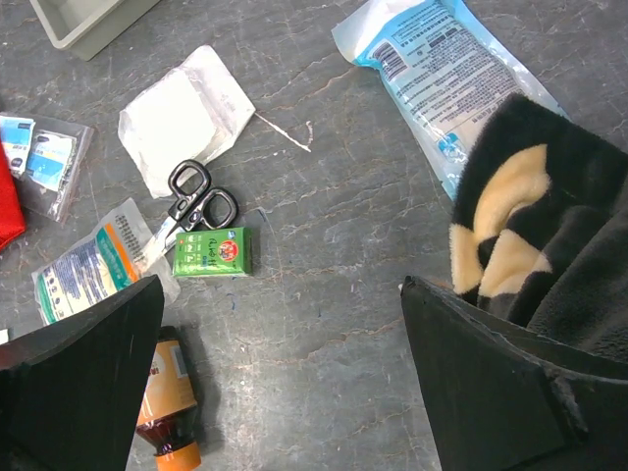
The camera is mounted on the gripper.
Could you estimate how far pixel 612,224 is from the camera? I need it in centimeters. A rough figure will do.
The camera is separated from pixel 612,224 by 21 cm.
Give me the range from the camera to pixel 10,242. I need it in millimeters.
From the lens, pixel 10,242 is about 377 mm away.
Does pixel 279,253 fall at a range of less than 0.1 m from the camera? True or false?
False
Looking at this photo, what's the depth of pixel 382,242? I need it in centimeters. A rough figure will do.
The range from the camera to pixel 382,242 is 30 cm.
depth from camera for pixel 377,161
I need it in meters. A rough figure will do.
Pixel 377,161 appears at a camera distance of 0.31 m.
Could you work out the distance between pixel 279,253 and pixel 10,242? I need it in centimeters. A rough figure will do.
As the crow flies, pixel 279,253 to pixel 10,242 is 27 cm.
